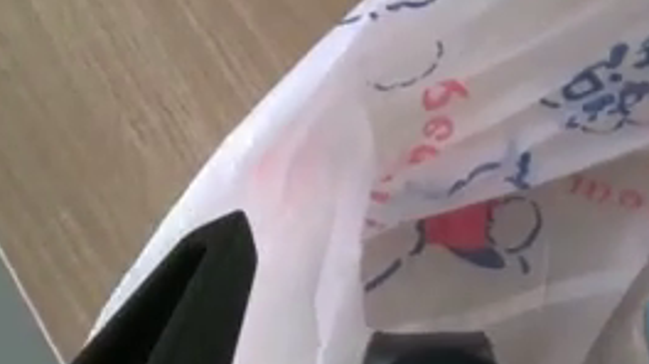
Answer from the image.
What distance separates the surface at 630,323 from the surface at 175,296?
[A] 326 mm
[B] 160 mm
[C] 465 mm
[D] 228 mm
[D] 228 mm
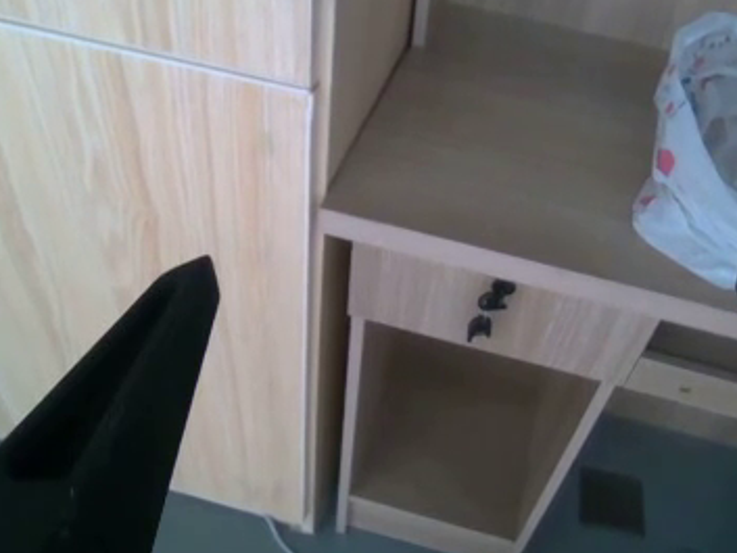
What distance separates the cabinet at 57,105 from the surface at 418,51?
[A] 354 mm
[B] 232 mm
[A] 354 mm
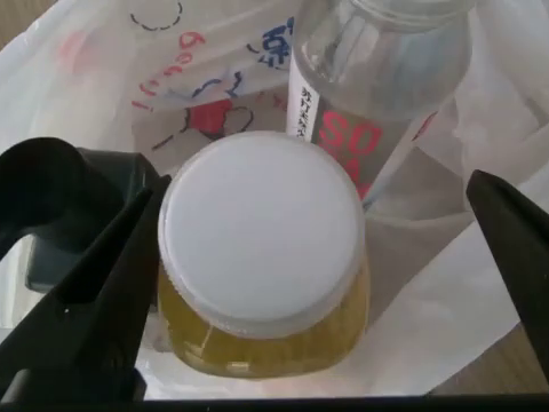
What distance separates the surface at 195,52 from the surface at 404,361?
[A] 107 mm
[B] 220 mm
[B] 220 mm
